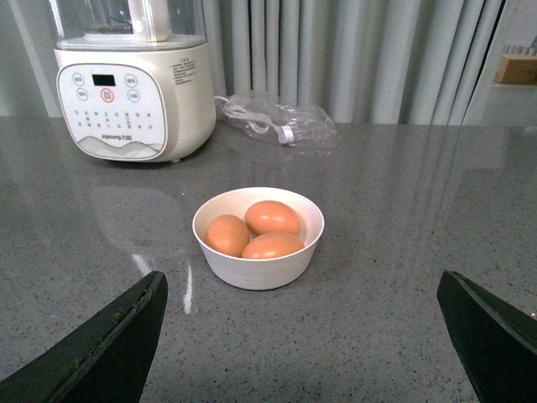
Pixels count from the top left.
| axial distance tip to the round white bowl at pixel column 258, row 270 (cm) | 12.6 |
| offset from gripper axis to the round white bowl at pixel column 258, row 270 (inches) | 0.7 left, 4.2 down |
